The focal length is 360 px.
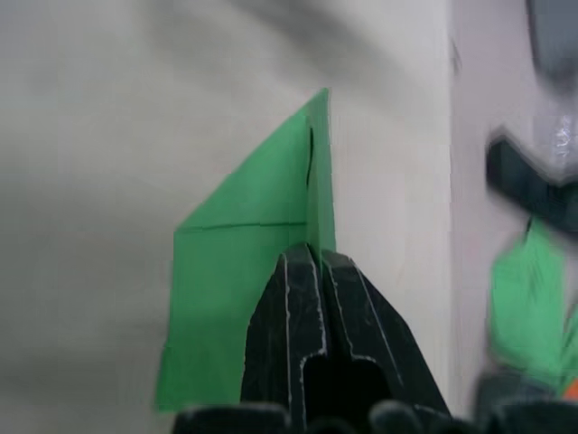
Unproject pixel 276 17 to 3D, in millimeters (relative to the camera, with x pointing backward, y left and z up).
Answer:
(-213, 7, 119)

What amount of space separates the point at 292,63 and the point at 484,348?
246 mm

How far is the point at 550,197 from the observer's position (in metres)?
0.33

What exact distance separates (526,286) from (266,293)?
12.19 inches

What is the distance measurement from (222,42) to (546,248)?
337 mm

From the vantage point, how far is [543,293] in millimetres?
304

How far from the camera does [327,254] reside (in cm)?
8.2

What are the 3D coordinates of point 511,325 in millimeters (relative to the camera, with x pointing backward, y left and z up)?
(-277, -177, -88)

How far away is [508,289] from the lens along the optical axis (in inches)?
11.27

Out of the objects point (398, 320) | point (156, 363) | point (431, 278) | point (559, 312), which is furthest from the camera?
point (559, 312)

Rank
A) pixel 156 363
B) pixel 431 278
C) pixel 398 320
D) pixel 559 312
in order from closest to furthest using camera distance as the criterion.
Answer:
1. pixel 398 320
2. pixel 156 363
3. pixel 431 278
4. pixel 559 312

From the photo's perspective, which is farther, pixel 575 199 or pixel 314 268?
pixel 575 199

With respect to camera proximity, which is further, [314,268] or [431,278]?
[431,278]

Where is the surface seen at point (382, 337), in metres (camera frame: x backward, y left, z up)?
(-0.062, -0.016, -0.022)

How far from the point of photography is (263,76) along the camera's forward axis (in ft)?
0.65

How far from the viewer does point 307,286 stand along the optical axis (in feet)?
0.23

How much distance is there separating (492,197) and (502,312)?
10.2 cm

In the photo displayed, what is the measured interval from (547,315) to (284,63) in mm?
298

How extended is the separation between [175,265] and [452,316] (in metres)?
0.20

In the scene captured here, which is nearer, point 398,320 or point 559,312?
point 398,320

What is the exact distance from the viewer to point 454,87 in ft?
1.02

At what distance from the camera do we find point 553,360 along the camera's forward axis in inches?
11.00

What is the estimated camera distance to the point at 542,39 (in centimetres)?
37.3
